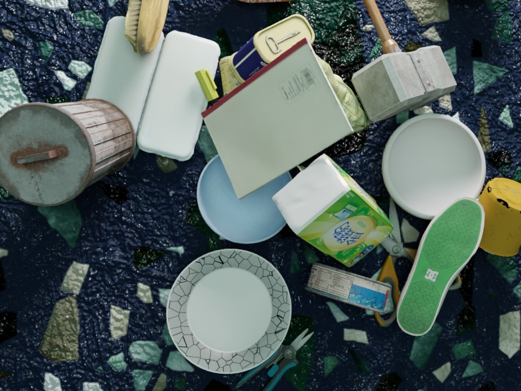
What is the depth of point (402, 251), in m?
0.989
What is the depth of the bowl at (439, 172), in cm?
99.1
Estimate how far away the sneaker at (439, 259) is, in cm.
95.0
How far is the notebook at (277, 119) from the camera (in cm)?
84.6
